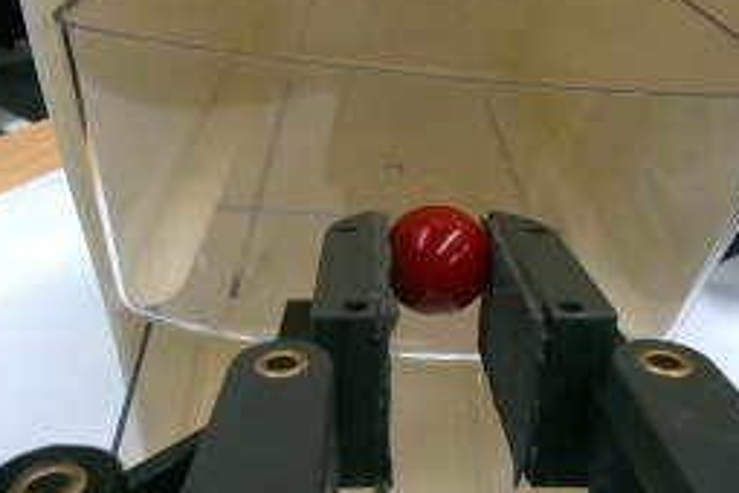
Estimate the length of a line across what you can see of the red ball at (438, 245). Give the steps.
Real size ~ 1.8 cm
Opposite edges: (436, 206), (443, 310)
Size in pixels = sqrt((443 - 436)**2 + (310 - 206)**2) = 104 px
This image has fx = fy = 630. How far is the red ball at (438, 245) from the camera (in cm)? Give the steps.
Distance from the camera = focal length * real size / size in pixels = 630 * 1.8 / 104 = 10.9 cm
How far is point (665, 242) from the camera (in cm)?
14.3
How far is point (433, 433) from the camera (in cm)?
22.2
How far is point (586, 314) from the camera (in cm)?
8.1
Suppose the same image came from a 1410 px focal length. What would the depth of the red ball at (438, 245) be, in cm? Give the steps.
Distance from the camera = focal length * real size / size in pixels = 1410 * 1.8 / 104 = 24.4 cm
